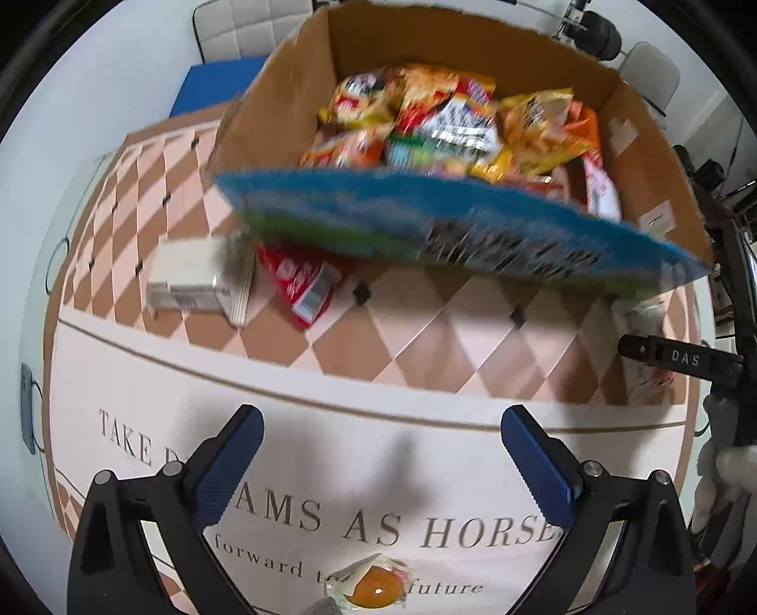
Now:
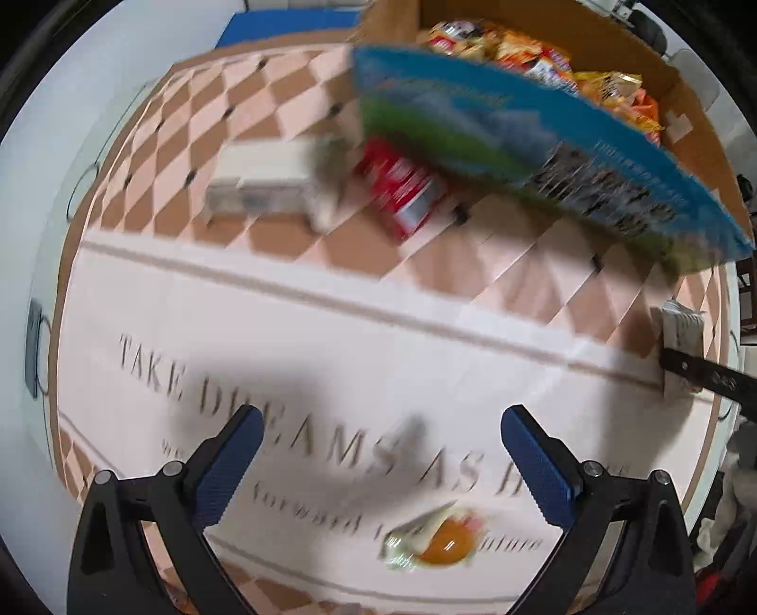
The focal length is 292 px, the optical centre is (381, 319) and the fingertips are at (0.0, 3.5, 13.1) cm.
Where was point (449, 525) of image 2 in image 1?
[376, 574]
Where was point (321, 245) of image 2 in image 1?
[239, 338]
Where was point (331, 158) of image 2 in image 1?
[241, 253]
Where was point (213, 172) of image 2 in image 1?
[150, 271]
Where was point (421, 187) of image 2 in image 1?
[310, 281]
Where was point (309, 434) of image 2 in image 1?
[248, 497]
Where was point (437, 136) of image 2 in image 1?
[314, 233]
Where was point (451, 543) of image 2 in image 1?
[379, 590]
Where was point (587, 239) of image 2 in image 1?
[506, 293]
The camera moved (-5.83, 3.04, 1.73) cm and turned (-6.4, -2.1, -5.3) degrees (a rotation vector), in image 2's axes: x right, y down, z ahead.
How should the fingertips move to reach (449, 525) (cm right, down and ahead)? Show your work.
Match in image 1: (376, 574)
Lens distortion: too large to triangulate
Depth by eye ≈ 15.7 cm
Right of the camera ≈ 4.6 cm
Down from the camera ≈ 13.9 cm
Offset = (right, down, depth) − fingertips = (4.6, 13.9, 15.7) − (0.0, 3.5, 13.1) = (4.6, 10.4, 2.6) cm
Between the fingers? no
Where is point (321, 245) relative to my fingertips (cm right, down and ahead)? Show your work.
Match in image 1: (239, 338)
Lens distortion: too large to triangulate
Depth by eye ≈ 18.5 cm
Right of the camera ≈ -4.0 cm
Down from the camera ≈ -4.9 cm
Offset = (right, down, depth) − fingertips = (-4.0, -4.9, 18.5) − (0.0, 3.5, 13.1) = (-4.0, -8.4, 5.4) cm
Between the fingers? no
